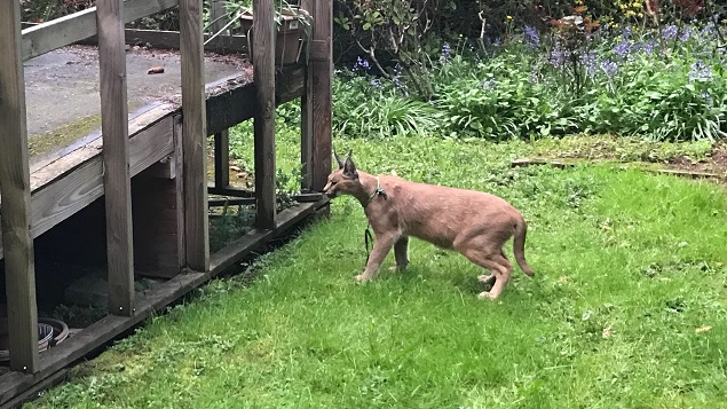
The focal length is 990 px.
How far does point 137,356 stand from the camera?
17.3ft

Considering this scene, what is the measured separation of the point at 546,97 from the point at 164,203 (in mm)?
6501

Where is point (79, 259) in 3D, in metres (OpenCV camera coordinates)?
(-1.97, 0.38, 6.86)

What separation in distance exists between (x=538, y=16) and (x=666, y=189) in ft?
19.0

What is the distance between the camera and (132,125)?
223 inches

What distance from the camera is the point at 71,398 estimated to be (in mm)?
4716

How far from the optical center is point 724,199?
804 cm

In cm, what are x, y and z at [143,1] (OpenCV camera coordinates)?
(-123, -113, 552)

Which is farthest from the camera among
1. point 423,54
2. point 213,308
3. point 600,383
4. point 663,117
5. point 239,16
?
point 423,54

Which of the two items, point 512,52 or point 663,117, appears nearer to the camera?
point 663,117

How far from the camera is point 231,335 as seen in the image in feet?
18.0

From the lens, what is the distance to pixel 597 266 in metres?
6.58

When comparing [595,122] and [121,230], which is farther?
[595,122]

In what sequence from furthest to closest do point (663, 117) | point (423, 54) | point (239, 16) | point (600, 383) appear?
point (423, 54) → point (663, 117) → point (239, 16) → point (600, 383)

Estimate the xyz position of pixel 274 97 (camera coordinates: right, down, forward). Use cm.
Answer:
(-63, -76, 701)

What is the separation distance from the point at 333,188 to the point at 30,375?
2.56m

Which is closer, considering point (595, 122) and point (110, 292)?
point (110, 292)

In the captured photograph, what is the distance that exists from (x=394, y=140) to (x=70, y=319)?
18.1 ft

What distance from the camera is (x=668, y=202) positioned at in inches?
316

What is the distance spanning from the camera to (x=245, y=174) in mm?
9625

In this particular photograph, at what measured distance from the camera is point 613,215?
7823 mm

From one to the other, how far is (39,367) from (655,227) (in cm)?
463

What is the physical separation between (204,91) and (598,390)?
2910 mm
